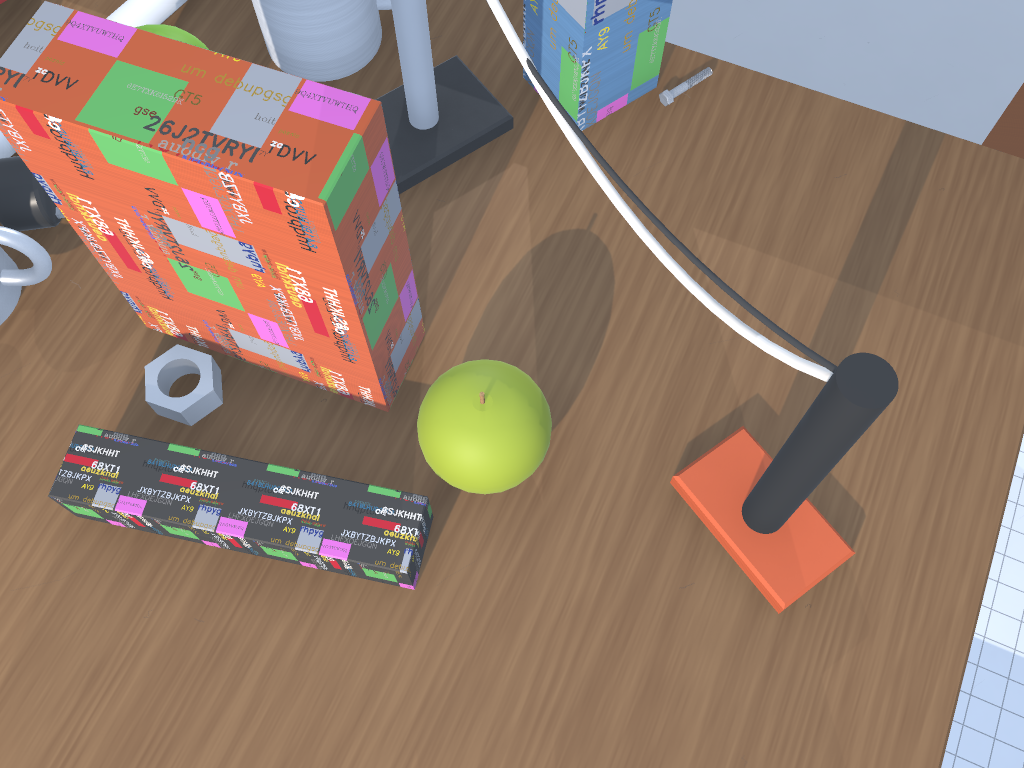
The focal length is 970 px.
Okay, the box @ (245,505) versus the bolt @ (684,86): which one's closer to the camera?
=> The box.
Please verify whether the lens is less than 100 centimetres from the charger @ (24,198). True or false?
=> True.
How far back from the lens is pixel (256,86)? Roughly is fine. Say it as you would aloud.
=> Forty-one centimetres.
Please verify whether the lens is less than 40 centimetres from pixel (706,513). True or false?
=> False.
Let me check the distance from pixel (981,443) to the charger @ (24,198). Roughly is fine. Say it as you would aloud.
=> Fifty-nine centimetres.
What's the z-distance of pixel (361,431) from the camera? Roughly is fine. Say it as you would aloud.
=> Fifty-seven centimetres.
